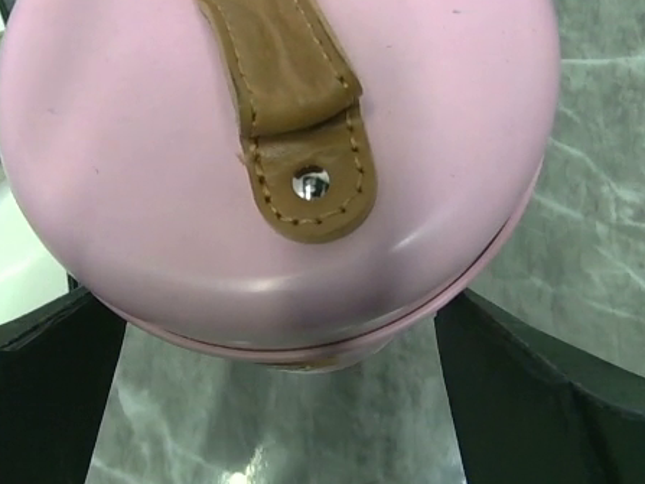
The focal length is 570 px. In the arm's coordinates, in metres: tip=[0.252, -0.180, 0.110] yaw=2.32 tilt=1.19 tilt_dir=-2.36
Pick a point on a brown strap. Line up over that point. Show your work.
Brown strap: at (296, 87)
Spot straight below the gripper: (280, 291)
Gap right in the image: about 0.013 m
Gap up in the image: about 0.014 m
Image right, in the arm's axes = (cos(yaw), sin(yaw)) = (cos(2.32), sin(2.32)) = (-0.681, 0.732)
Image up, in the arm's axes = (-sin(yaw), cos(yaw)) = (-0.732, -0.681)
Move = gap right * image right + gap up * image up = 0.013 * (-0.681, 0.732) + 0.014 * (-0.732, -0.681) = (-0.019, 0.000) m
Goal = tip + move = (0.252, -0.180) + (-0.019, 0.000) = (0.233, -0.180) m
Length of the move = sqrt((-0.019)^2 + 0.000^2) = 0.019 m
Already lined up (within 0.02 m)? 0.019 < 0.02, so yes
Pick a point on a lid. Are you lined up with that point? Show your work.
Lid: at (126, 133)
Spot straight below the gripper: (280, 291)
Gap right in the image: about -0.015 m
Gap up in the image: about 0.011 m
Image right, in the arm's axes = (cos(yaw), sin(yaw)) = (cos(2.32), sin(2.32)) = (-0.681, 0.732)
Image up, in the arm's axes = (-sin(yaw), cos(yaw)) = (-0.732, -0.681)
Move = gap right * image right + gap up * image up = -0.015 * (-0.681, 0.732) + 0.011 * (-0.732, -0.681) = (0.002, -0.018) m
Goal = tip + move = (0.252, -0.180) + (0.002, -0.018) = (0.254, -0.198) m
Length of the move = sqrt(0.002^2 + (-0.018)^2) = 0.018 m
Lined up (within 0.02 m)? 0.018 < 0.02, so yes
